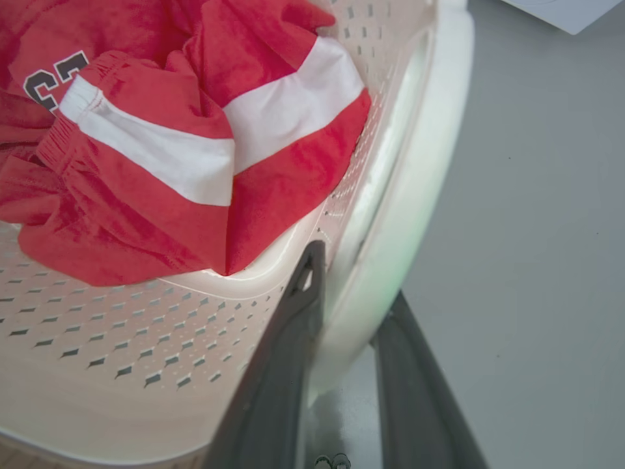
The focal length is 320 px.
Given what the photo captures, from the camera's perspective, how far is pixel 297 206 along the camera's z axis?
9.07 inches

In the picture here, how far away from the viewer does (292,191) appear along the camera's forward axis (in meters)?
0.229

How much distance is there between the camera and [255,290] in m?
0.247

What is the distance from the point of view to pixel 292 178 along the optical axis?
0.745ft

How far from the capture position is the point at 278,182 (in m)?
0.227

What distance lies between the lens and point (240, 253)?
0.234m

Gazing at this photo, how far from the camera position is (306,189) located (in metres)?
0.228

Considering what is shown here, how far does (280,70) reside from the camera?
8.40 inches

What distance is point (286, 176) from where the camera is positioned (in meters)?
0.227
